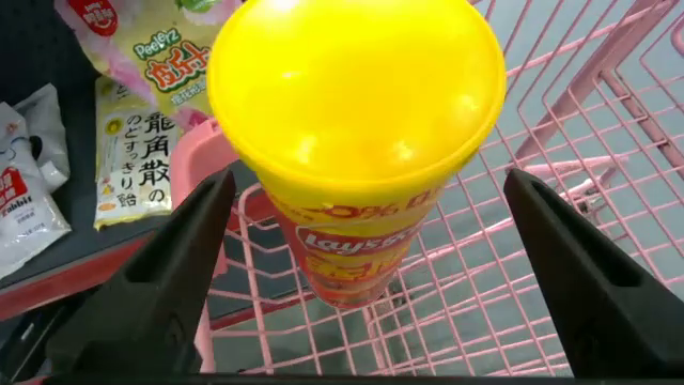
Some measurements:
> I want the one farther from the camera, the point at (616, 31) or the point at (352, 48).
A. the point at (616, 31)
B. the point at (352, 48)
A
> I want the one farther from the camera, the point at (196, 225) or the point at (53, 99).
A. the point at (53, 99)
B. the point at (196, 225)
A
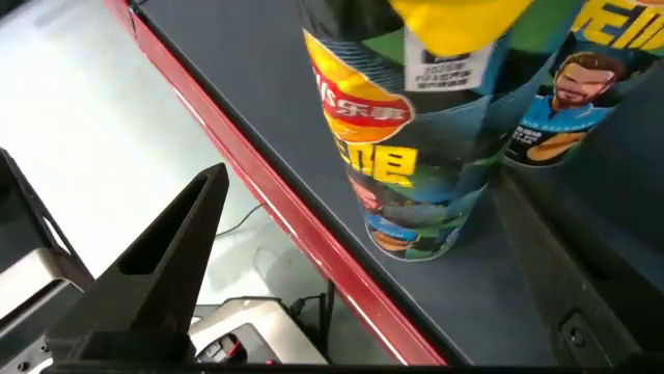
> I want the one farther from the camera, the point at (19, 350) or the point at (86, 81).
A. the point at (19, 350)
B. the point at (86, 81)
B
> I want the one farther from the camera, the point at (495, 285) or the point at (58, 98).
A. the point at (58, 98)
B. the point at (495, 285)
A
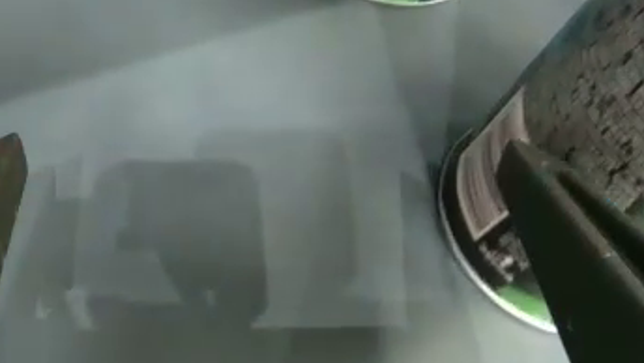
> I want the one farther from the camera, the point at (515, 4) or the point at (480, 193).
A. the point at (515, 4)
B. the point at (480, 193)
A
